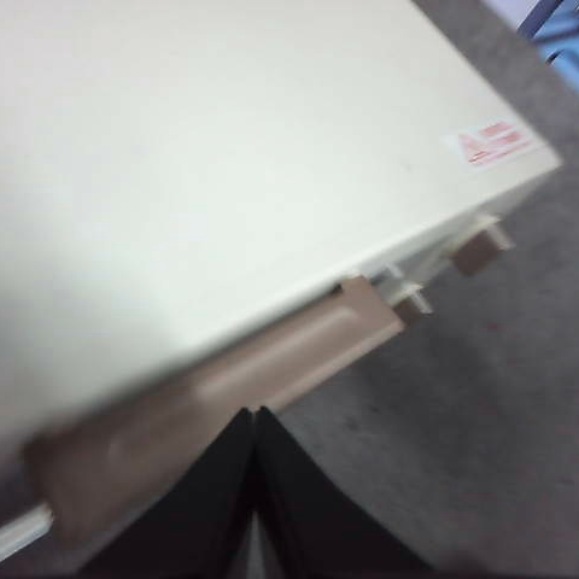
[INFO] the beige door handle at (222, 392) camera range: 7 in
